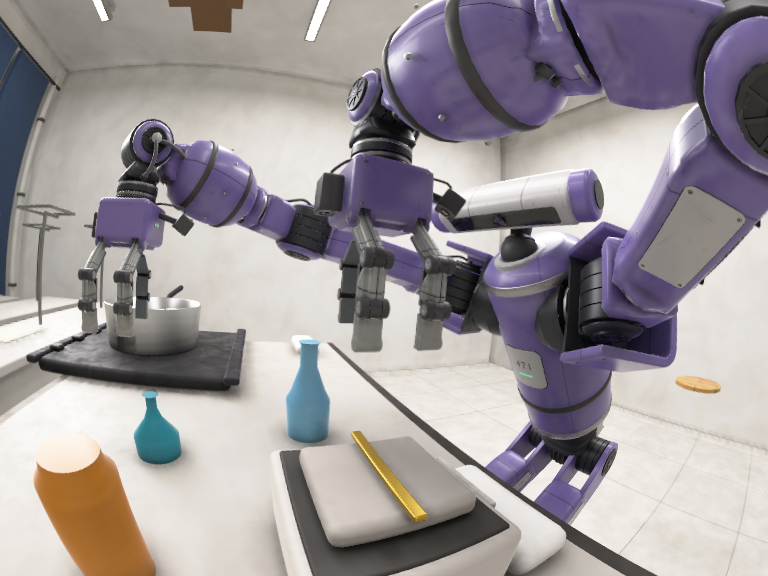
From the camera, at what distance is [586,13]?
0.086 m

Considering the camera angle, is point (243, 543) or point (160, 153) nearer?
point (243, 543)

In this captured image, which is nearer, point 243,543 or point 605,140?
point 243,543

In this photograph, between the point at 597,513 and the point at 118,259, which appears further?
the point at 118,259

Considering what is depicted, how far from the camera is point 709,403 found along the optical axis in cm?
152.5

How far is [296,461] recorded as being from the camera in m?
0.238

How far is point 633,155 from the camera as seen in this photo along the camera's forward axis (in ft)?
7.801

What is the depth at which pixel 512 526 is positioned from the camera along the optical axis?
0.164 metres

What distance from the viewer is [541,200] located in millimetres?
397

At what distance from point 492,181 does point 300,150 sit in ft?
9.234

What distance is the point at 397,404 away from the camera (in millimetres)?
636

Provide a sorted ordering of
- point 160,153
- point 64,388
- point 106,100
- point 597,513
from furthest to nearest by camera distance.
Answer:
point 106,100 → point 597,513 → point 64,388 → point 160,153

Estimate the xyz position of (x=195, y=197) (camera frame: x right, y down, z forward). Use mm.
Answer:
(-268, -128, 372)

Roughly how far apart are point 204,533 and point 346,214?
0.347 metres

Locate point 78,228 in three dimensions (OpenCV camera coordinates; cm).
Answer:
(-336.7, -65.6, 219.4)

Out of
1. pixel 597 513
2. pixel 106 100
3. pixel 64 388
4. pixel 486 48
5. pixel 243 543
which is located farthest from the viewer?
pixel 106 100

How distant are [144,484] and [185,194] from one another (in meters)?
0.388

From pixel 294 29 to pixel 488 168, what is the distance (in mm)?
3284

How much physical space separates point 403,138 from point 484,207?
25.2 centimetres

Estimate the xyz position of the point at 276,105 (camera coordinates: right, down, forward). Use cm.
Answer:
(-124.7, -211.8, 302.9)

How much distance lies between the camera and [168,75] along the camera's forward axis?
7.998 feet

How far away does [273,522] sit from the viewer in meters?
0.249

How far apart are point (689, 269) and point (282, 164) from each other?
3530 mm
